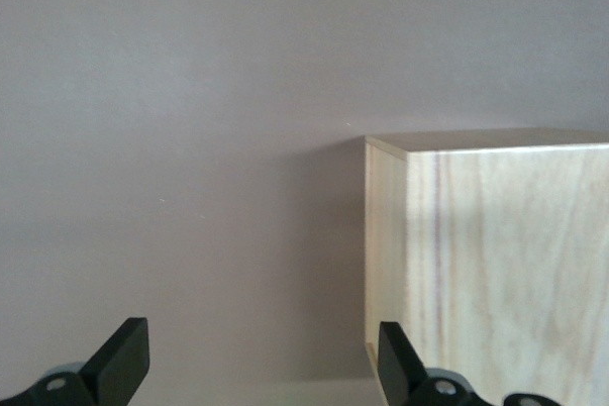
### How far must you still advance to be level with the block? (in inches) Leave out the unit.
9.0

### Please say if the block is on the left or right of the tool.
right

